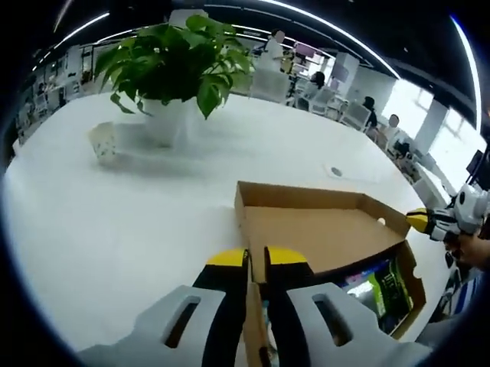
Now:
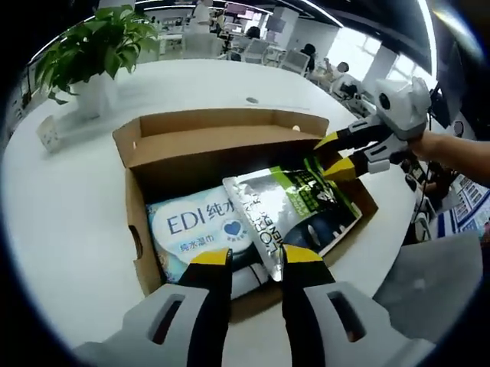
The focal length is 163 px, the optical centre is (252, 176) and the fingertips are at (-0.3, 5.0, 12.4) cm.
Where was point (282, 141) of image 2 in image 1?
[380, 250]
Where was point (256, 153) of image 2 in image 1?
[361, 261]
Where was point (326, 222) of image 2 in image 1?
[392, 317]
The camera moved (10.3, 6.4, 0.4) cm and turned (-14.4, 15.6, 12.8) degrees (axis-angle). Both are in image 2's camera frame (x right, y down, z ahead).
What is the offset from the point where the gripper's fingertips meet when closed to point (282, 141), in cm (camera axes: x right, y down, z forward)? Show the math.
Same point in image 1: (380, 250)
Lens distortion: too large to triangulate
Depth by eye ≈ 21.4 cm
Right of the camera ≈ 4.0 cm
Down from the camera ≈ -4.9 cm
Offset = (right, down, depth) − fingertips = (4.0, -4.9, 21.4) − (-0.3, 5.0, 12.4) = (4.3, -9.9, 9.0) cm
Is that point where the fingertips would close? no
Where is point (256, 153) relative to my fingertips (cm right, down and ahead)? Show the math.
Same point in image 1: (361, 261)
Lens distortion: too large to triangulate
Depth by eye ≈ 20.4 cm
Right of the camera ≈ 0.6 cm
Down from the camera ≈ -3.0 cm
Offset = (right, down, depth) − fingertips = (0.6, -3.0, 20.4) − (-0.3, 5.0, 12.4) = (0.9, -8.0, 8.0) cm
Is that point where the fingertips would close? no
